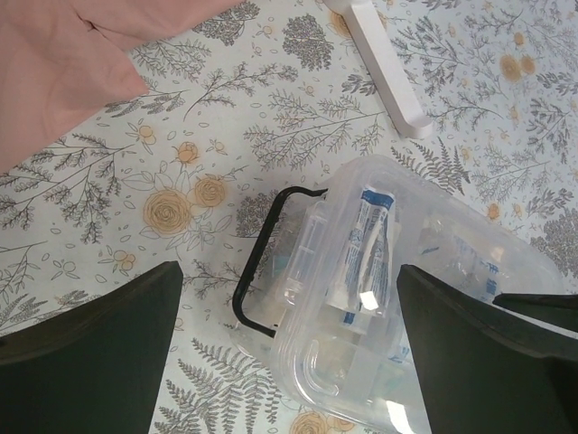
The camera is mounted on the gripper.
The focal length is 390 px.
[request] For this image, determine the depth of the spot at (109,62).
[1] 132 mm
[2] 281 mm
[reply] [2]
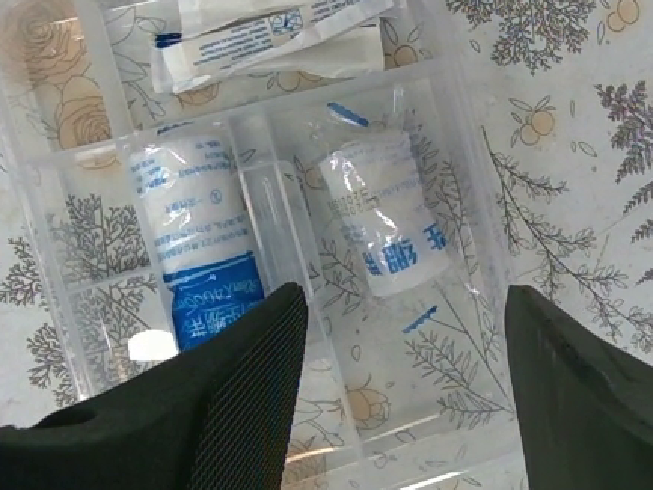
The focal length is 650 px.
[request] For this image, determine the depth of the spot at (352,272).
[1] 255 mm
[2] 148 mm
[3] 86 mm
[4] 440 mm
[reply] [1]
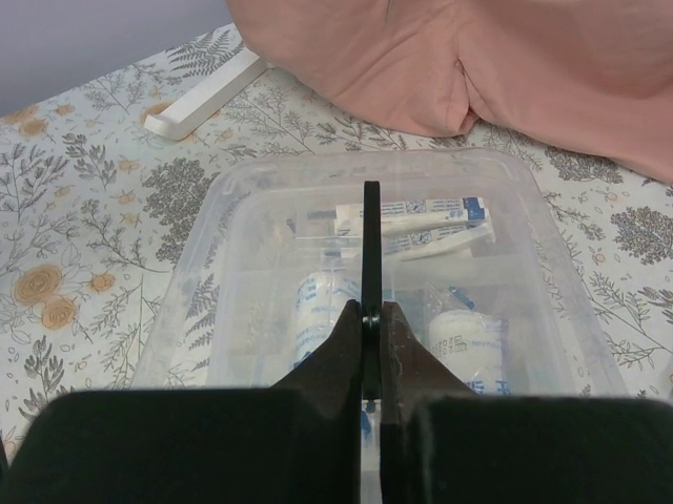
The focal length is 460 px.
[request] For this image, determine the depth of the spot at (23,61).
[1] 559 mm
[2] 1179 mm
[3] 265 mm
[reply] [1]
